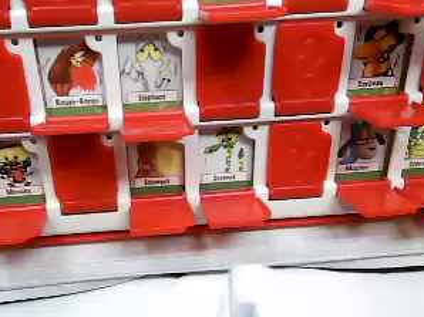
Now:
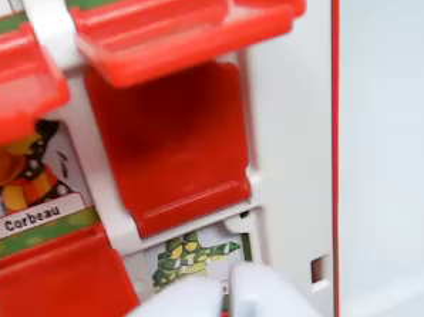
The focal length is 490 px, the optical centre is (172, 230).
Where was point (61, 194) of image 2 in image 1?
[388, 75]
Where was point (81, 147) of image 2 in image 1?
[414, 50]
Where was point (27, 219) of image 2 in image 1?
[368, 83]
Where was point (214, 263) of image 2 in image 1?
out of view
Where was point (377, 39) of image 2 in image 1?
out of view
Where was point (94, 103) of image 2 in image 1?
out of view
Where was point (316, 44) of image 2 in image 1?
out of view
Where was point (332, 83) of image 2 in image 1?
out of view
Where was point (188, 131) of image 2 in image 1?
out of view
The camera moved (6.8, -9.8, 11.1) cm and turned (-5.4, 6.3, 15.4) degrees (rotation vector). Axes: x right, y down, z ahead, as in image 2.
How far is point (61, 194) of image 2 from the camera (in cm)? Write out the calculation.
Match in image 1: (388, 75)
Lens distortion: small
Corrected for the turn = (388, 75) rotated by (5.4, -6.3, -15.4) degrees = (280, -16)
Shift in x = 280 - 61 = 219 px
Pixels from centre = 280 - 172 = 108 px
Depth = (focal length * move right - pixels from centre * move ahead) / shift = (490 * 6.8 - 108 * 11.1) / 219 = (3332 - 1198.8) / 219 = 2133.2 / 219 = 9.7 cm
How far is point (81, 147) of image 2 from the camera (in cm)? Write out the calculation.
Match in image 1: (414, 50)
Lens distortion: small
Corrected for the turn = (414, 50) rotated by (5.4, -6.3, -15.4) degrees = (298, -47)
Shift in x = 298 - 81 = 217 px
Pixels from centre = 298 - 172 = 126 px
Depth = (focal length * move right - pixels from centre * move ahead) / shift = (490 * 6.8 - 126 * 11.1) / 217 = (3332 - 1398.6) / 217 = 1933.4 / 217 = 8.9 cm
